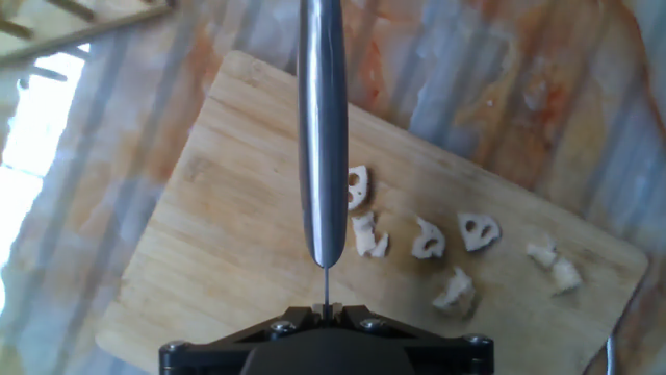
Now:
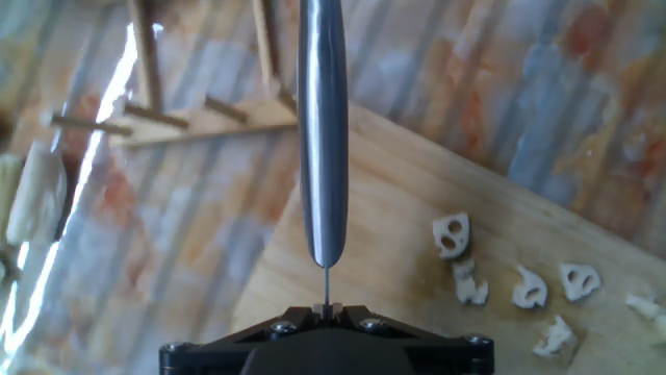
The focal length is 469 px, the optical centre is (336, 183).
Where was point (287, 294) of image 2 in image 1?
[184, 256]
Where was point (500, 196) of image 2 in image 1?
[398, 147]
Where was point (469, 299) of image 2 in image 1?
[369, 252]
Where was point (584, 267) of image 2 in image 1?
[483, 217]
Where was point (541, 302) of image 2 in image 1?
[439, 253]
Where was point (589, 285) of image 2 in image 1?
[488, 235]
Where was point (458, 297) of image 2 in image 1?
[357, 250]
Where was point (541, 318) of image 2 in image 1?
[440, 269]
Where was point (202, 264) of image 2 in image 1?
[90, 227]
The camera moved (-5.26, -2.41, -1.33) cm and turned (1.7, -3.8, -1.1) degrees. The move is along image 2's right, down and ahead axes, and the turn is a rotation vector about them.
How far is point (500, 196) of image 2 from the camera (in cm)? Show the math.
In image 1: (398, 147)
Lens distortion: small
Without the rotation = (398, 147) rotated by (-1.7, 3.8, 1.1) degrees = (430, 162)
Shift in x = 430 - 500 = -70 px
Pixels from centre = 430 - 336 = 94 px
Depth = (focal length · move right - pixels from centre · move ahead) / shift = (469 · (-5.26) - 94 · (-1.33)) / (-70) = (-2466.94 - (-125.02)) / (-70) = -2341.92 / (-70) = 33.5 cm
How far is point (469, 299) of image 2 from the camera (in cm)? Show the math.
In image 1: (369, 252)
Lens distortion: small
Without the rotation = (369, 252) rotated by (-1.7, 3.8, 1.1) degrees = (399, 268)
Shift in x = 399 - 469 = -70 px
Pixels from centre = 399 - 336 = 63 px
Depth = (focal length · move right - pixels from centre · move ahead) / shift = (469 · (-5.26) - 63 · (-1.33)) / (-70) = (-2466.94 - (-83.79)) / (-70) = -2383.15 / (-70) = 34.0 cm
